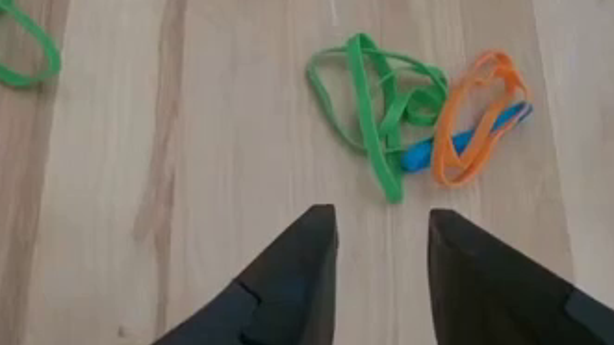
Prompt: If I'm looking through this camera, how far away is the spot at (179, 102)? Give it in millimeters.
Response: 248 millimeters or so.

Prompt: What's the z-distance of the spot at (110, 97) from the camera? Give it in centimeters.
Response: Estimated at 23.9 centimeters.

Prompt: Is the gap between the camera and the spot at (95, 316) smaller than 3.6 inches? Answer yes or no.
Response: no

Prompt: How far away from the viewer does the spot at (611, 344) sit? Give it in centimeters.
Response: 6.1 centimeters.

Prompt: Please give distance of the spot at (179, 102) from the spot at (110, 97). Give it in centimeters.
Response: Best guess: 2.7 centimeters.

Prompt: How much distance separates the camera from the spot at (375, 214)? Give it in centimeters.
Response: Roughly 26.1 centimeters from the viewpoint.

